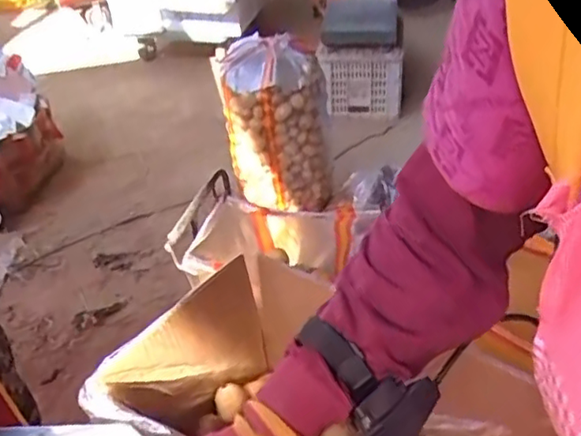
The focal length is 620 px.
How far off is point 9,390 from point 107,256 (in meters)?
1.076

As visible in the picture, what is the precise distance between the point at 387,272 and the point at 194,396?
14.92 inches

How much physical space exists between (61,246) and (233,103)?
29.02 inches

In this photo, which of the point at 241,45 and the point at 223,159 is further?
the point at 223,159

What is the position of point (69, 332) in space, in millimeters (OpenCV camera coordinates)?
(-588, 305, 1640)

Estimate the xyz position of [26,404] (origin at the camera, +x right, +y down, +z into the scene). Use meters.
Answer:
(-0.349, 0.246, 0.817)

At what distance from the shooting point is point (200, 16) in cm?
272.9

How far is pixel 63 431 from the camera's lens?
54.5 cm

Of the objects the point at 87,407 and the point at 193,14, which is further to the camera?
the point at 193,14

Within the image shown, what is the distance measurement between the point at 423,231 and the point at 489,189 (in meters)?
0.076

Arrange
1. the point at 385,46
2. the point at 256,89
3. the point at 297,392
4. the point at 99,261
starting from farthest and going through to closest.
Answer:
the point at 385,46 > the point at 99,261 > the point at 256,89 > the point at 297,392

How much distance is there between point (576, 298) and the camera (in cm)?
25.4

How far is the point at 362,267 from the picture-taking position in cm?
42.6

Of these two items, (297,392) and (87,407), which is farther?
(87,407)

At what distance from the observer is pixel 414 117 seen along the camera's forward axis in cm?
240.1

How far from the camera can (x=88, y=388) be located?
0.602 metres

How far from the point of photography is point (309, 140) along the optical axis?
160.8 centimetres

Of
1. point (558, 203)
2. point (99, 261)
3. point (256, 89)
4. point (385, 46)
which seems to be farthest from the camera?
point (385, 46)

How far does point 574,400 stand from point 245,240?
0.841 metres

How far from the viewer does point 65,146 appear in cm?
206.1

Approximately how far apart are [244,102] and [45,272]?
807 millimetres

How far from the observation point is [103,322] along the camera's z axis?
1.637 meters

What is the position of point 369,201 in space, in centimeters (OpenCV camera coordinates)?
(14.6, -3.1, 113.4)
